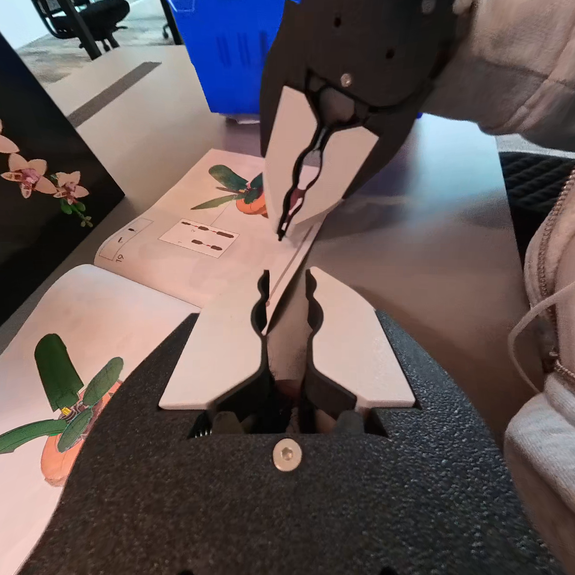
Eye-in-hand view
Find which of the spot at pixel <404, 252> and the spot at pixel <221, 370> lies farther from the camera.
the spot at pixel <404, 252>
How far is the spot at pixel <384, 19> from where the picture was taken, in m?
~0.117 m
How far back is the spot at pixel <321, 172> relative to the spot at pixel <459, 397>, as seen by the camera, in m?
~0.098 m
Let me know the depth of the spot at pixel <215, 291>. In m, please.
~0.193 m
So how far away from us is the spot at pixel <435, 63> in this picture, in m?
~0.127 m
